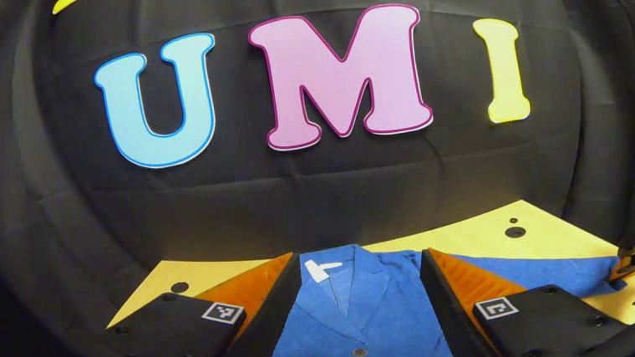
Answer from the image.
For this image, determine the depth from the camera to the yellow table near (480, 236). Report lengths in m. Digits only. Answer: 0.595
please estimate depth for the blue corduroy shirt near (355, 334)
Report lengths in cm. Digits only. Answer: 35.3
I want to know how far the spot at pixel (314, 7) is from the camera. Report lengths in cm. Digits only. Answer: 45.4
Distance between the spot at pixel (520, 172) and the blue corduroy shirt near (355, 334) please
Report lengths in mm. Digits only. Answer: 688
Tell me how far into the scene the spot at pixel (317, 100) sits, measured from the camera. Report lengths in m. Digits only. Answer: 0.538
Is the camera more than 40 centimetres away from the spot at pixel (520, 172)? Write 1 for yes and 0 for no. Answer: 1
